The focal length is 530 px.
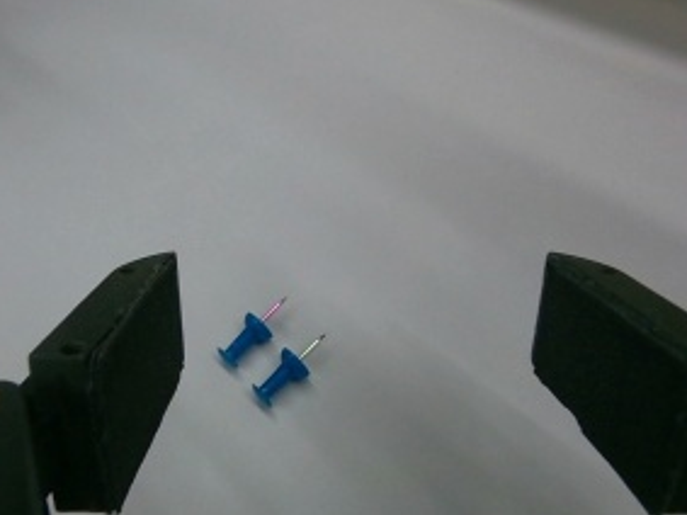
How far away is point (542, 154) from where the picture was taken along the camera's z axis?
0.575 feet

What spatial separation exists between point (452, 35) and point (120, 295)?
0.18 metres

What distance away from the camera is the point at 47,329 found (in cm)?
14.0

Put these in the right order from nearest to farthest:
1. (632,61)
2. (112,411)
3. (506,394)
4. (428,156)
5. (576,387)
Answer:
(112,411)
(576,387)
(506,394)
(428,156)
(632,61)

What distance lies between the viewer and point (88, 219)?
6.36 inches

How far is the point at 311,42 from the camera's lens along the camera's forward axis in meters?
0.21

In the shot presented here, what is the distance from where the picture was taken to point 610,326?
0.08 m

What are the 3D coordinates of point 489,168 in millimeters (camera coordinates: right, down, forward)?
(46, -28, 172)

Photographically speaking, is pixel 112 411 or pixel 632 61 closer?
pixel 112 411

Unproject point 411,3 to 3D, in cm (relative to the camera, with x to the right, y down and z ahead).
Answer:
(2.9, -11.0, 22.9)

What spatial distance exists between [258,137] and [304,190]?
0.03 meters

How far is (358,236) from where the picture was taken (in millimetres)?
157

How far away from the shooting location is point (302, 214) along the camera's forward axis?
162 mm

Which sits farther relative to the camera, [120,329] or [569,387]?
[569,387]

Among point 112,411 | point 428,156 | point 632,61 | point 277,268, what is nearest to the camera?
point 112,411

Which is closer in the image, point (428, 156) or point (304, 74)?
point (428, 156)

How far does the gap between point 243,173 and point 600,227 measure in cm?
11.0

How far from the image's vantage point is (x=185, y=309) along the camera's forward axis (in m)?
0.14

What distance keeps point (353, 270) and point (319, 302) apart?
0.046 ft

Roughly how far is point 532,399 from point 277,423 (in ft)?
0.20

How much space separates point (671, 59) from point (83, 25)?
24.1 centimetres

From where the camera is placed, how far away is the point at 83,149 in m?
0.18

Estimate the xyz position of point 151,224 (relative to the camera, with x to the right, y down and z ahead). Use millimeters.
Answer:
(-60, -10, 160)
